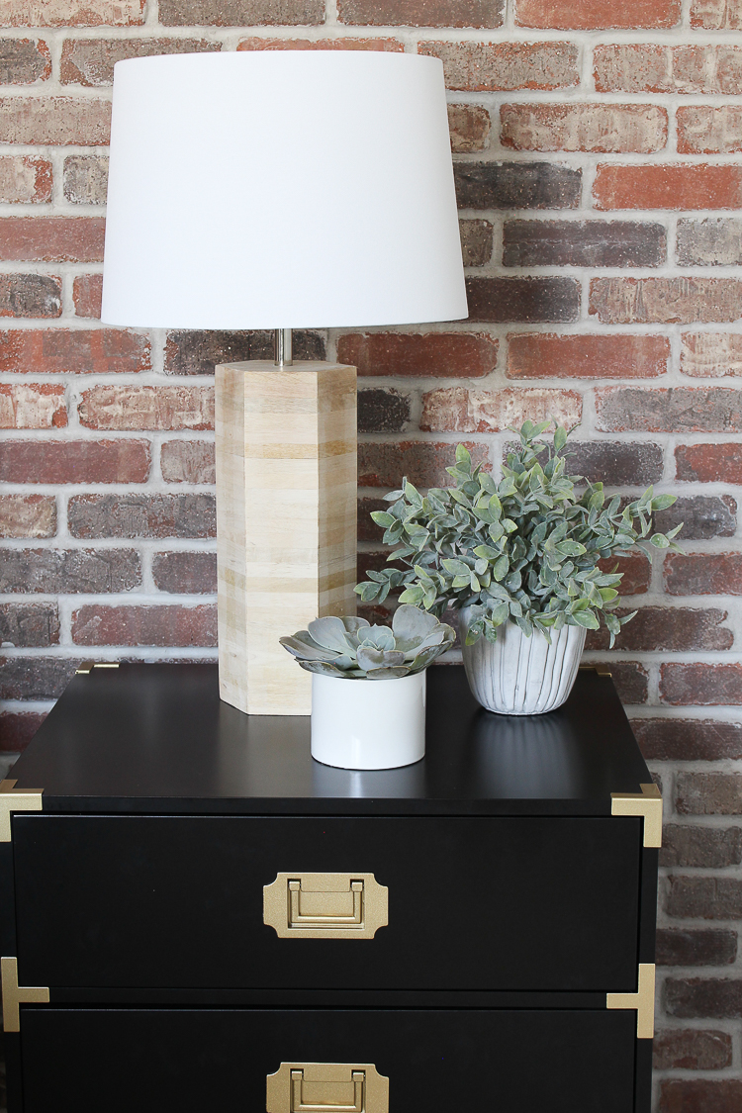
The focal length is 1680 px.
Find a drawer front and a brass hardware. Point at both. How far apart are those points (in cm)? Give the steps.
Drawer front: pixel (422, 869), depth ≈ 165.8 cm
Brass hardware: pixel (324, 906), depth ≈ 166.6 cm
Offset across the image ≈ 10.4 cm
Depth offset = 166.6 − 165.8 = 0.8 cm
Total distance = √(offset across the image² + depth offset²) = √(10.4² + 0.8²) = 10.4 cm
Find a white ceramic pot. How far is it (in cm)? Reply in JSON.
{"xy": [521, 668], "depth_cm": 180.3}
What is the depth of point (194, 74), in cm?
160.6
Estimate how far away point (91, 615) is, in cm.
207.8
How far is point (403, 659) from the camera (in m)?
1.69
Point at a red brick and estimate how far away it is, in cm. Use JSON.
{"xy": [584, 128], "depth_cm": 197.3}
